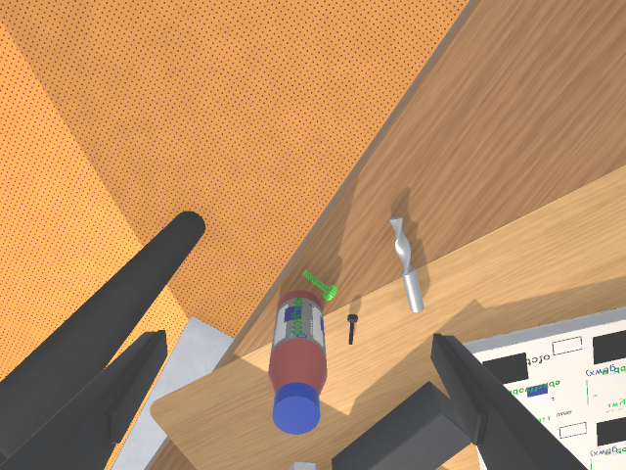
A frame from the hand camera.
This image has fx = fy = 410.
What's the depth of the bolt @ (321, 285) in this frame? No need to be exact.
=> Approx. 37 centimeters.
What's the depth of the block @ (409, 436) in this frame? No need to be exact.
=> Approx. 38 centimeters.
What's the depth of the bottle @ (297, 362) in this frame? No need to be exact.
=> Approx. 28 centimeters.
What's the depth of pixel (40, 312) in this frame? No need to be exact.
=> Approx. 127 centimeters.
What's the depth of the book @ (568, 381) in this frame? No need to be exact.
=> Approx. 39 centimeters.
